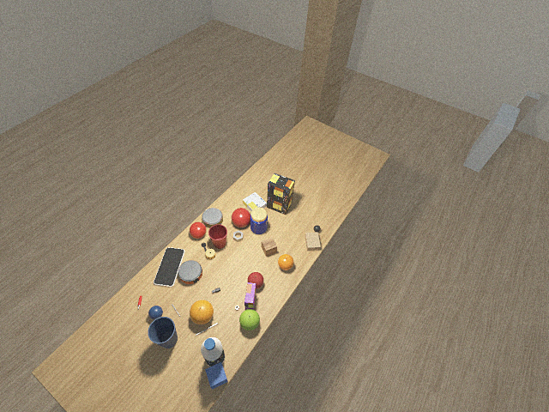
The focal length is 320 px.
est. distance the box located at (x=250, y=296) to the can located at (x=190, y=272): 0.25 meters
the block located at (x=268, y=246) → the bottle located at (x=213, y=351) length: 0.44 meters
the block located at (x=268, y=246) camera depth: 1.25 meters
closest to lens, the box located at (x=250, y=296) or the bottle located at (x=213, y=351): the bottle
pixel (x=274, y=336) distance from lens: 1.93 meters
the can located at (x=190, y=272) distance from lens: 1.18 meters
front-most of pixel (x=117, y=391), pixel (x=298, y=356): pixel (x=117, y=391)
